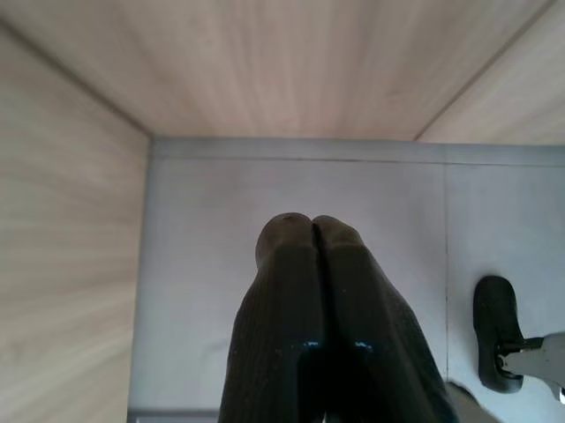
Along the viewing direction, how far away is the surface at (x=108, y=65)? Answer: I'd say 37.7 centimeters.
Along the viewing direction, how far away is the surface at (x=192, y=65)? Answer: I'd say 37.2 centimeters.
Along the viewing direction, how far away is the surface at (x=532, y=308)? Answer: I'd say 62.3 centimeters.
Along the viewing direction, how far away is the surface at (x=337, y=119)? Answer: I'd say 52.9 centimeters.
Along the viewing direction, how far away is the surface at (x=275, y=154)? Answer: I'd say 66.7 centimeters.
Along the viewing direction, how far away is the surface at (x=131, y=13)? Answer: I'd say 28.6 centimeters.
